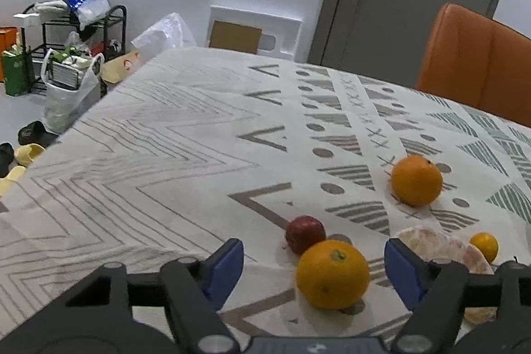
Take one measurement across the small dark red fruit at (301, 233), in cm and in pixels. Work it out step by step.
Physical size ≈ 2.4 cm
Edge pixels: (287, 243), (321, 222)
Size in the image = √((321 - 287)² + (243 - 222)²) = 40 px
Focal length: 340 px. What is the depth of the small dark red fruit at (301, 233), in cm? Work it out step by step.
Distance from the camera = focal length × physical size / size in the image = 340 × 2.4 / 40 = 20.4 cm
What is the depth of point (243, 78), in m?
0.389
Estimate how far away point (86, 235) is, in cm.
16.4
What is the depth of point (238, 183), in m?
0.234
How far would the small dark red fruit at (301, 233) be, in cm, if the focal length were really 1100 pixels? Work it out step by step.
Distance from the camera = focal length × physical size / size in the image = 1100 × 2.4 / 40 = 66.0 cm
